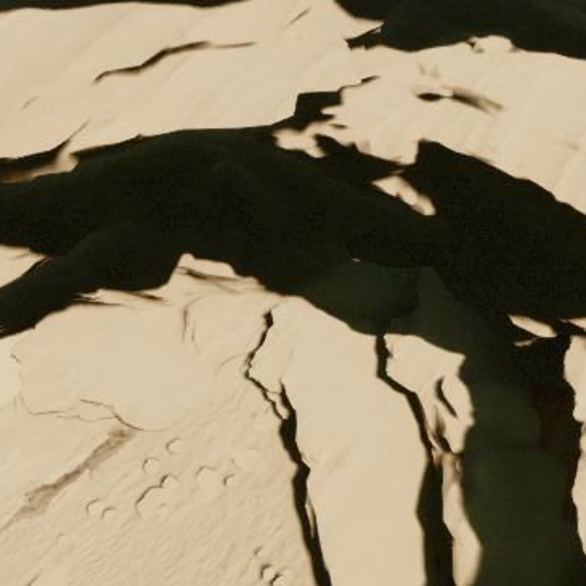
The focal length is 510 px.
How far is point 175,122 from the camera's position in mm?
9422

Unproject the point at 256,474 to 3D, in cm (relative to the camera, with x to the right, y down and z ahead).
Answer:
(-98, 551, 1727)

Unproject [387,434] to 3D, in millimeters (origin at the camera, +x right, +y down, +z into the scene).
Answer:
(3030, 4277, 16306)

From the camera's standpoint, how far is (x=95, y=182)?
45.2 ft

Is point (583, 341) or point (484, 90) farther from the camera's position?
point (583, 341)

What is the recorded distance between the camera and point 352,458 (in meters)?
16.0

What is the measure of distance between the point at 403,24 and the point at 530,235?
617cm

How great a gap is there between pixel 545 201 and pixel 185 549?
537 inches

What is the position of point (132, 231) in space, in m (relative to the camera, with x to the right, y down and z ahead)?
(-5.98, -2.49, 20.80)

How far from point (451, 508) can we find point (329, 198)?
9033 millimetres

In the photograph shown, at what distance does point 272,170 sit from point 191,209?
5054mm

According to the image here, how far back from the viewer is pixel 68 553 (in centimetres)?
1738

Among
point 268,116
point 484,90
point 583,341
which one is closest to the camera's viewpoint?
point 268,116

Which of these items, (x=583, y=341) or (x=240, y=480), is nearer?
(x=583, y=341)

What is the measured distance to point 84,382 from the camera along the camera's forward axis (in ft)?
66.9

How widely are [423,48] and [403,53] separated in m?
0.49

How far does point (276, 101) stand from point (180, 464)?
13.1 metres

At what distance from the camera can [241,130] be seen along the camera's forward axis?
11410 millimetres

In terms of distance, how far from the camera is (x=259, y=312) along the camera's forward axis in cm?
2145

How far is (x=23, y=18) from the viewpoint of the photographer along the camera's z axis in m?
9.68

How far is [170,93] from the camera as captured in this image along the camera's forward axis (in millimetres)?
9644

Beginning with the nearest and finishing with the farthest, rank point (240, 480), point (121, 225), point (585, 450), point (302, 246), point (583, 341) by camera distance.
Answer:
point (585, 450) → point (583, 341) → point (240, 480) → point (302, 246) → point (121, 225)

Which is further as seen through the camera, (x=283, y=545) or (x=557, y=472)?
(x=283, y=545)
